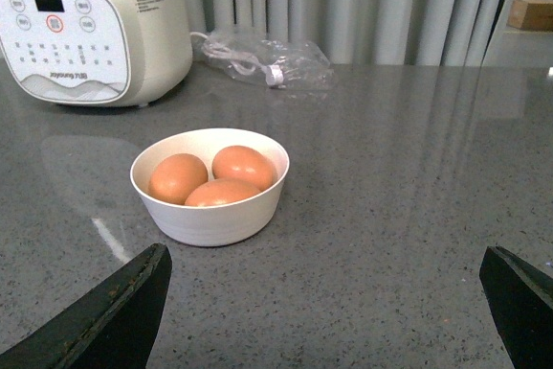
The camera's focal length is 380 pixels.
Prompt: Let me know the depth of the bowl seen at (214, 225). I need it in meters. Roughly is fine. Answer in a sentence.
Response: The distance from the camera to the bowl seen at (214, 225) is 0.25 m.

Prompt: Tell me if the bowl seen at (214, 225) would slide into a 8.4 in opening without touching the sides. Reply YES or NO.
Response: YES.

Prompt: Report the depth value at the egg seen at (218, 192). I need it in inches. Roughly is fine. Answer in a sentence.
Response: The z-distance from the camera to the egg seen at (218, 192) is 10 in.

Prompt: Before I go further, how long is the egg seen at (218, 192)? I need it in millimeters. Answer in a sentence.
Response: The maximum extent of the egg seen at (218, 192) is roughly 48 mm.

